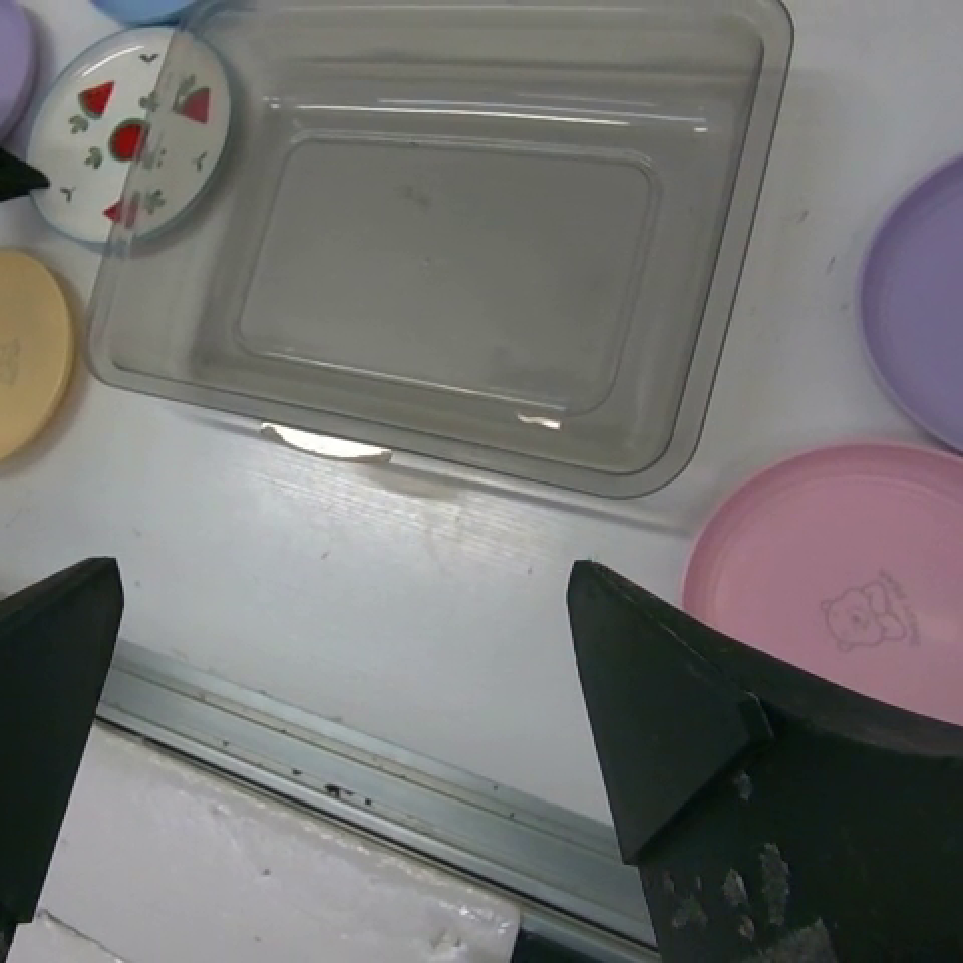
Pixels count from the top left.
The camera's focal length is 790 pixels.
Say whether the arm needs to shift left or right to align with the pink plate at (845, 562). Going by the photo, right.
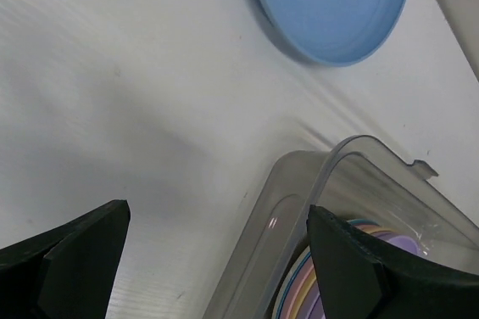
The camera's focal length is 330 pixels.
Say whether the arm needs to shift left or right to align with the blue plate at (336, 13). Going by the photo, right.
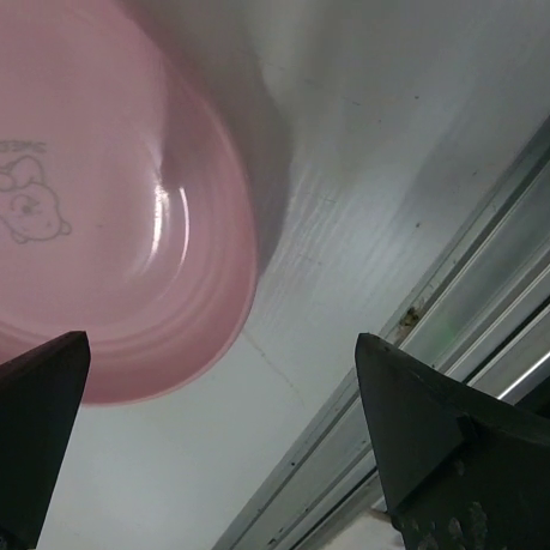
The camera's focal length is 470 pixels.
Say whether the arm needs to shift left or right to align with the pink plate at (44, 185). Going by the photo, left.
